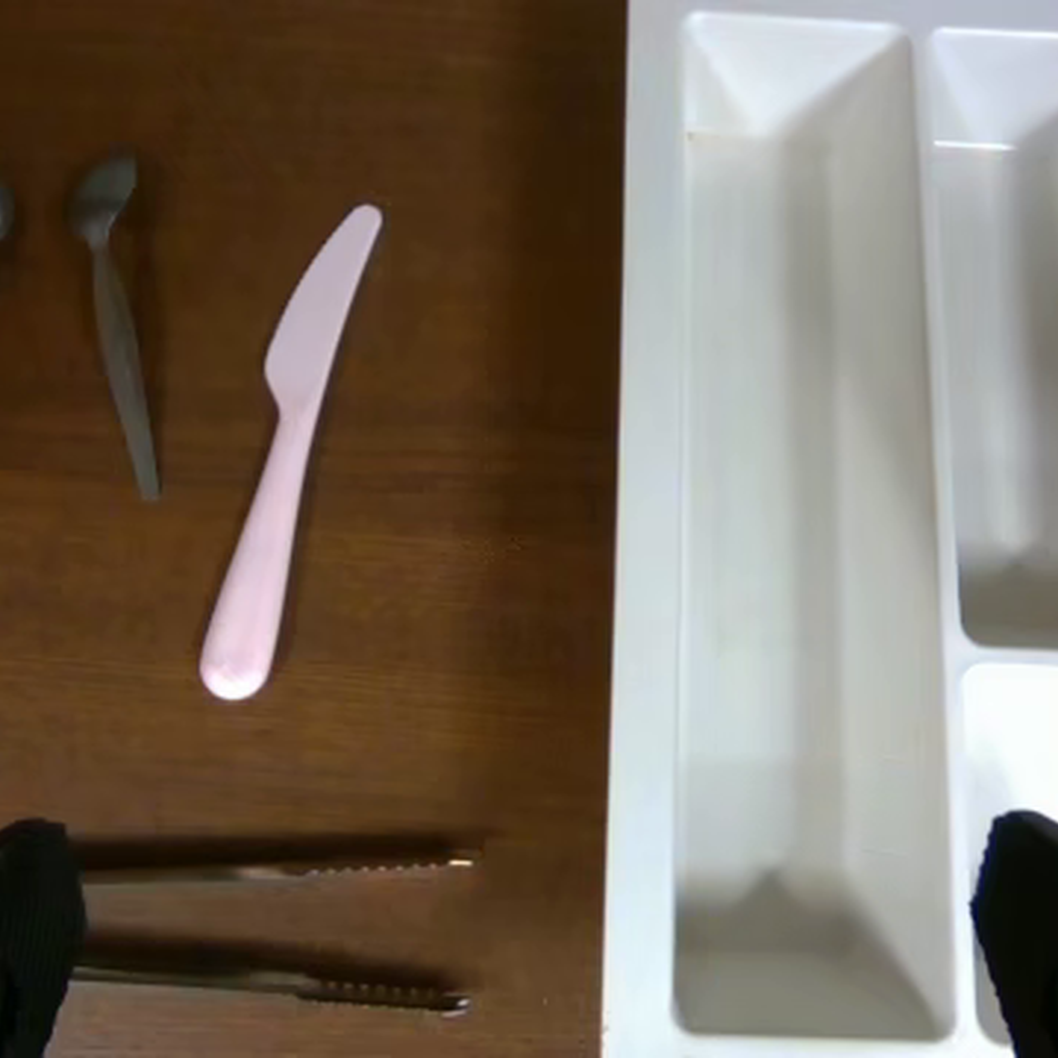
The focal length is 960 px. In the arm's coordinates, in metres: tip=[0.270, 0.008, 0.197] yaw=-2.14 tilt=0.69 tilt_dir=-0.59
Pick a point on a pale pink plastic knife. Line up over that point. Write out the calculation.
Pale pink plastic knife: pixel (248, 615)
Spot straight below the gripper: (516, 793)
Error right in the picture ≈ -0.085 m
Error up in the picture ≈ 0.053 m
Picture right, in the arm's axes = (cos(yaw), sin(yaw)) = (cos(-2.14), sin(-2.14)) = (-0.539, -0.842)
Picture up, in the arm's axes = (-sin(yaw), cos(yaw)) = (0.842, -0.539)
Move = error right × picture right + error up × picture up = -0.085 × (-0.539, -0.842) + 0.053 × (0.842, -0.539) = (0.090, 0.043) m
Goal = tip + move = (0.270, 0.008) + (0.090, 0.043) = (0.360, 0.051) m
Length of the move = √(0.090² + 0.043²) = 0.100 m
Lined up to begin with (within 0.02 m)? 0.100 ≥ 0.02, so no
